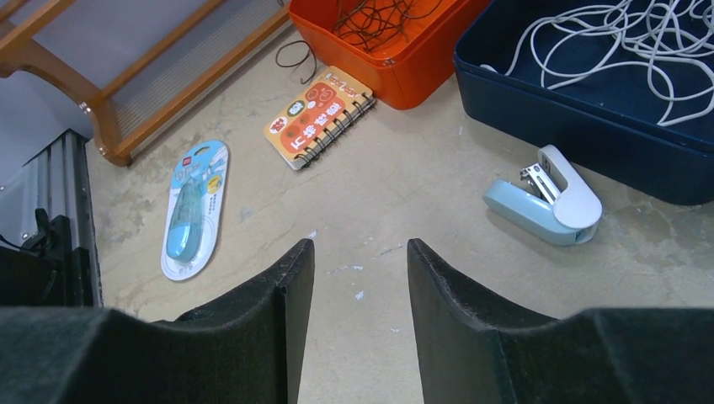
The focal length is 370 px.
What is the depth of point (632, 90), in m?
0.259
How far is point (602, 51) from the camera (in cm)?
28.4
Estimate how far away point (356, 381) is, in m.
0.245
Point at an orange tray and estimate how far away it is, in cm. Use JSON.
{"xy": [405, 69], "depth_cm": 29.8}
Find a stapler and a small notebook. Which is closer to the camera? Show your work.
Stapler: pixel (558, 214), depth ≈ 21.8 cm
Small notebook: pixel (335, 100), depth ≈ 36.1 cm
Depths: 21.8 < 36.1
Closer to the camera: stapler
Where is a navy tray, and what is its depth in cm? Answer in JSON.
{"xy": [594, 117], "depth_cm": 21.0}
